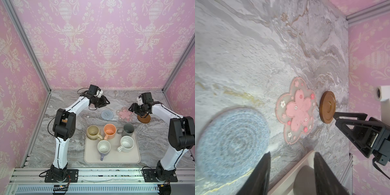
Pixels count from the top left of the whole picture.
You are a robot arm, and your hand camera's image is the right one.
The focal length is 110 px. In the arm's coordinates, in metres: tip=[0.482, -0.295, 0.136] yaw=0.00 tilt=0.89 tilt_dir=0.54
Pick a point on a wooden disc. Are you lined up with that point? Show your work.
Wooden disc: pixel (327, 106)
Going straight down, the gripper lands at: (238, 127)
Error right in the image ≈ 0.308 m
Error up in the image ≈ -0.004 m
Image right, in the arm's axes = (cos(yaw), sin(yaw)) = (cos(0.00), sin(0.00)) = (1.000, 0.000)
Image up, in the arm's axes = (-sin(yaw), cos(yaw)) = (0.000, 1.000)
Move = error right × image right + error up × image up = 0.308 × (1.000, 0.000) + (-0.004) × (0.000, 1.000) = (0.308, -0.004) m
New position = tip + move = (0.482, -0.295) + (0.308, -0.004) = (0.790, -0.299) m
Distance to move = √(0.308² + (-0.004)²) = 0.308 m
Lined up (within 0.02 m)? 0.308 ≥ 0.02, so no
